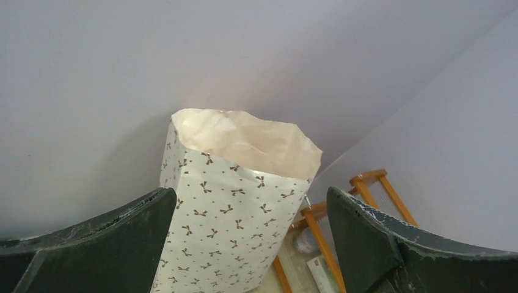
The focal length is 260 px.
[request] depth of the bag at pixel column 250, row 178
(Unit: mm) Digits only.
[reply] 310
